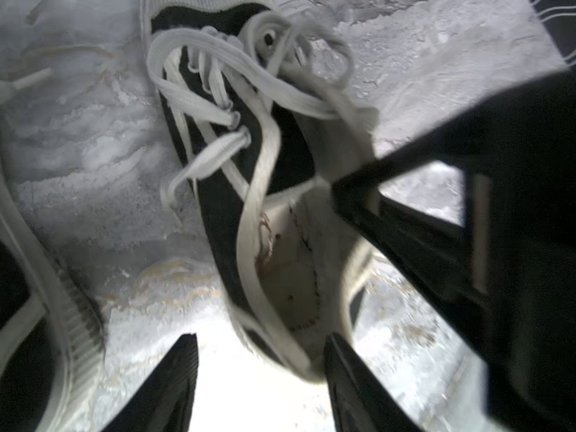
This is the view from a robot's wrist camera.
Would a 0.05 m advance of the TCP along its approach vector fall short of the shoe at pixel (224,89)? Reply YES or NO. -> YES.
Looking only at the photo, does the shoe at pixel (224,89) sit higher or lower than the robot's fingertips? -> Higher.
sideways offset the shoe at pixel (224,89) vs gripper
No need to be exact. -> 2 cm left.
